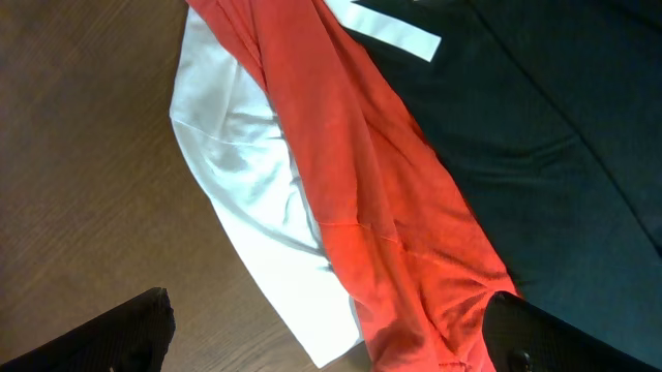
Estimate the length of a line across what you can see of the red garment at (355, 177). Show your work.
Real span: about 8.5 cm
Opposite edges: (309, 201), (425, 143)
Span in the image = sqrt((425 - 309)^2 + (201 - 143)^2) = 130 px
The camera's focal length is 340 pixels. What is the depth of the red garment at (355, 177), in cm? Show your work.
Depth = focal length * real span / span in the image = 340 * 8.5 / 130 = 22.2 cm
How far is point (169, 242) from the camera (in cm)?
26.1
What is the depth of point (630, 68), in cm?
18.9
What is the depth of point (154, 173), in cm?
25.3
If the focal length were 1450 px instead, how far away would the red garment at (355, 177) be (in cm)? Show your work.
Depth = focal length * real span / span in the image = 1450 * 8.5 / 130 = 94.8 cm
